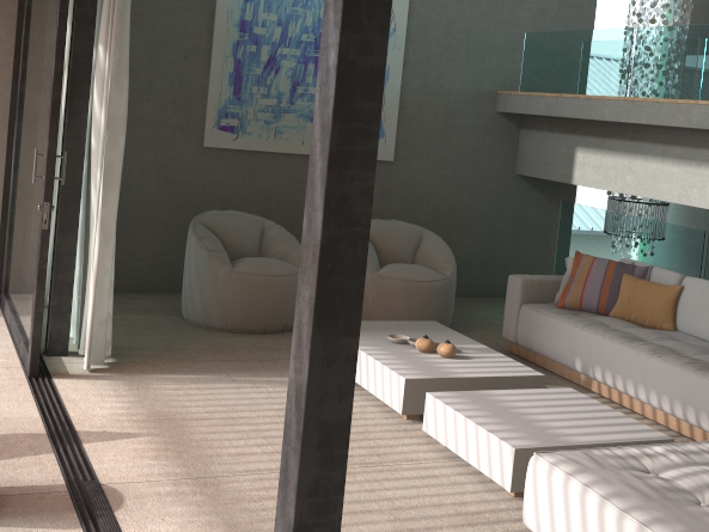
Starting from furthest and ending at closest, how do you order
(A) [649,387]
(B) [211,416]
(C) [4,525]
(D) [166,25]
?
(D) [166,25] → (A) [649,387] → (B) [211,416] → (C) [4,525]

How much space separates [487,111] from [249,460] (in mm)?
5507

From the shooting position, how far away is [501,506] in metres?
4.73

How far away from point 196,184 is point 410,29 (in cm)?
235

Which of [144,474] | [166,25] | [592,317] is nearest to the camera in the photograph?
[144,474]

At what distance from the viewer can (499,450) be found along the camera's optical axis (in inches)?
191

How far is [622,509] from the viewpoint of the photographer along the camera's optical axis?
12.1 ft

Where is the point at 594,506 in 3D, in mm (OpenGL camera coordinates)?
(858, -853, -3804)

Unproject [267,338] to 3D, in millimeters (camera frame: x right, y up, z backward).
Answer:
(-607, -504, -7580)

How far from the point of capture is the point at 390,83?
930cm

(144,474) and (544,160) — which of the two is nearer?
(144,474)

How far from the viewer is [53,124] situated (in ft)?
19.4

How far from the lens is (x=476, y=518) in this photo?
458cm

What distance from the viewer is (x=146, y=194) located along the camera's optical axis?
870cm

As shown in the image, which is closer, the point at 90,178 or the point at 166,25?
the point at 90,178

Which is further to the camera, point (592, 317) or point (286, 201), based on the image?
point (286, 201)

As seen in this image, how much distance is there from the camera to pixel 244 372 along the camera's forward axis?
6627 millimetres

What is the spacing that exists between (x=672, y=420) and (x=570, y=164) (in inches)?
139

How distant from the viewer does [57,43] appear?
5.85 meters

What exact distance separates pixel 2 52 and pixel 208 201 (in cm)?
197

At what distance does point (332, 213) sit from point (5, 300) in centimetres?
573

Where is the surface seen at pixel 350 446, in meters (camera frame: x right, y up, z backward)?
(-0.01, -0.89, -5.38)

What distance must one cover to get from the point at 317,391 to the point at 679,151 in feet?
19.6
